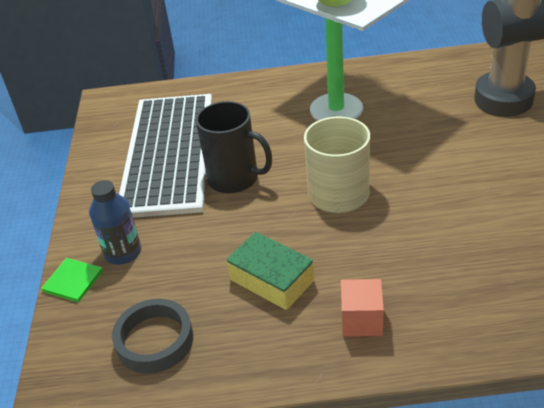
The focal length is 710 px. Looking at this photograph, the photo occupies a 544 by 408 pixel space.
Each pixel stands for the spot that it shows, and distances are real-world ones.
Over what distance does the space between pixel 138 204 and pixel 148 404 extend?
33.5 centimetres

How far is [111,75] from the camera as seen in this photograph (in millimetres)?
2625

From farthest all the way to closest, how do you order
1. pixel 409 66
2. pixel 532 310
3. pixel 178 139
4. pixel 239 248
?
1. pixel 409 66
2. pixel 178 139
3. pixel 239 248
4. pixel 532 310

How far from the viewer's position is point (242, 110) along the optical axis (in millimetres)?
1059

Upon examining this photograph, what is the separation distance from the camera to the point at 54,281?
0.965 metres

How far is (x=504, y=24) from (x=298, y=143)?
36.2 centimetres

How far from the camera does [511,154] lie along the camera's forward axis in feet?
3.589

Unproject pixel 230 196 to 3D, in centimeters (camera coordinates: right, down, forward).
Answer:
(-6.2, -1.2, 107.7)

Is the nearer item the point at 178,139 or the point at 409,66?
the point at 178,139

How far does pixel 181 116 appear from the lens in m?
1.217

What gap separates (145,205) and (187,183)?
0.072 meters

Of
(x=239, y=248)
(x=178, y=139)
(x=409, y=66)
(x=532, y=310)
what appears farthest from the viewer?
(x=409, y=66)

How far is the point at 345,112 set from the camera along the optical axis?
1.200 meters

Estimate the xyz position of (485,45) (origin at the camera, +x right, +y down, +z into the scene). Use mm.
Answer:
(401, -298, 1337)

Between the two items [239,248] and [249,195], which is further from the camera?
[249,195]

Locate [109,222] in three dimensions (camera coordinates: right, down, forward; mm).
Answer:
(-213, 25, 936)

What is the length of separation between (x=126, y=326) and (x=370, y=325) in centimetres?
30.2

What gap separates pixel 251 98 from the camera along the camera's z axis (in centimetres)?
127.0

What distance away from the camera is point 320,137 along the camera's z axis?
1041mm

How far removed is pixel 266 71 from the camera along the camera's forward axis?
1.334 m

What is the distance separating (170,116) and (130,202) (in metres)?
0.220

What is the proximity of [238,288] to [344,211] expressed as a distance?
0.201 meters
